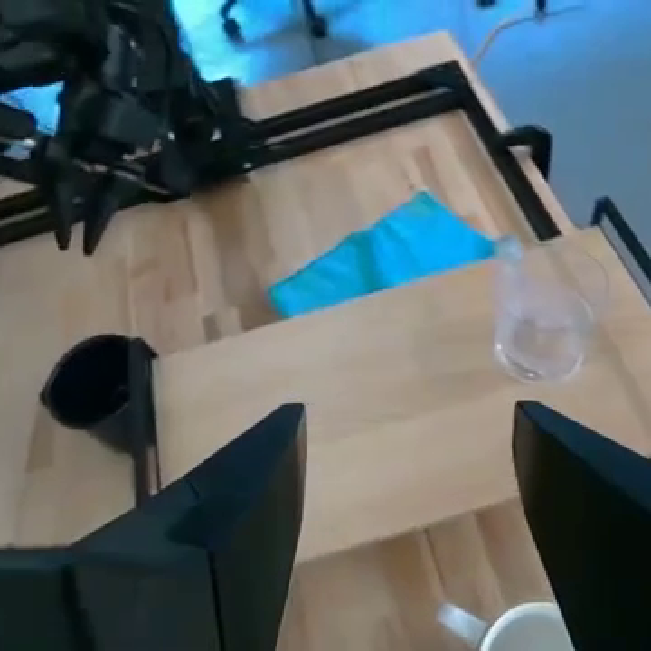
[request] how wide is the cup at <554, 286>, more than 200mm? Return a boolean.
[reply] false
